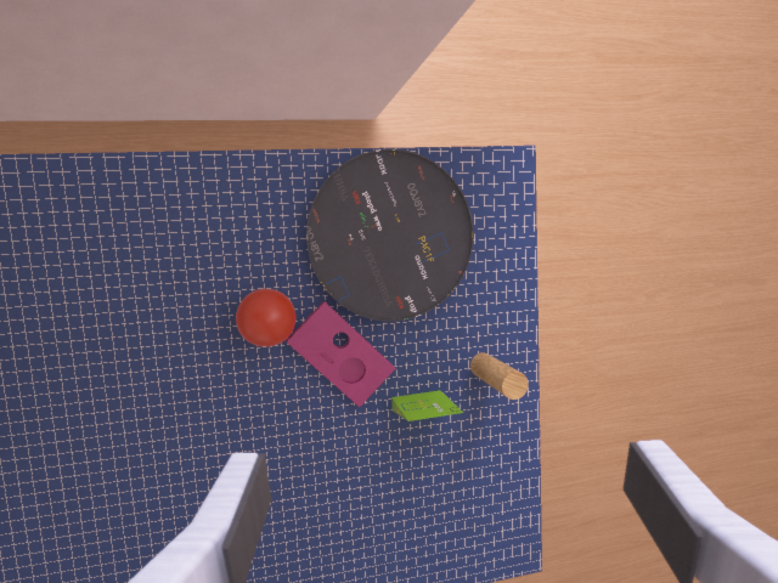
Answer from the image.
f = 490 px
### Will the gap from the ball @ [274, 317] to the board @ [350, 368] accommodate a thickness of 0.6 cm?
Yes

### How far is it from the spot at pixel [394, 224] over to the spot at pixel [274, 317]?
Approximately 16.3 cm

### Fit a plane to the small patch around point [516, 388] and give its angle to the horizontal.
Approximately 0°

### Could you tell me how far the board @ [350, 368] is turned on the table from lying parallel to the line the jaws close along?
Approximately 47°

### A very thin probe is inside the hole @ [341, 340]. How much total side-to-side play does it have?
Approximately 1.8 cm

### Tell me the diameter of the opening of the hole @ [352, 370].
Approximately 2.9 cm

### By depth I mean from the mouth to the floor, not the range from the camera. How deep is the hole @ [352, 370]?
Approximately 0.7 cm

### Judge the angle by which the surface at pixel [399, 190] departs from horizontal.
Approximately 0°

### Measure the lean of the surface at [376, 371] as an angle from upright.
Approximately 90°

